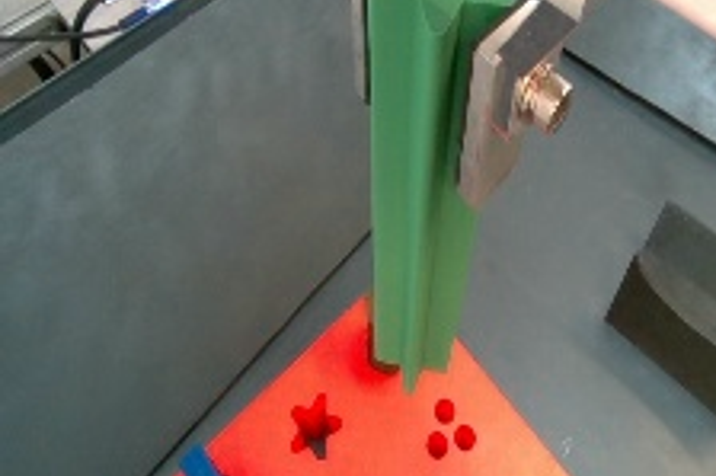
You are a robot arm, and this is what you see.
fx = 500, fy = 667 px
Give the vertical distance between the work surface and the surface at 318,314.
About 0.0 centimetres.
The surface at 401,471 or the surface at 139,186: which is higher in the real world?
The surface at 139,186.
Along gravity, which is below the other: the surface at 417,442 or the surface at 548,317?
The surface at 548,317.
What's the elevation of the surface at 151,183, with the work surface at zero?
About 11.0 centimetres.
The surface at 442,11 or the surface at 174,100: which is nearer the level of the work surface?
The surface at 174,100.
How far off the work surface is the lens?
About 40.0 centimetres.
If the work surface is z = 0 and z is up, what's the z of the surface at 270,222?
About 5.6 centimetres.
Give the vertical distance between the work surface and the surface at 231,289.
About 4.4 centimetres.
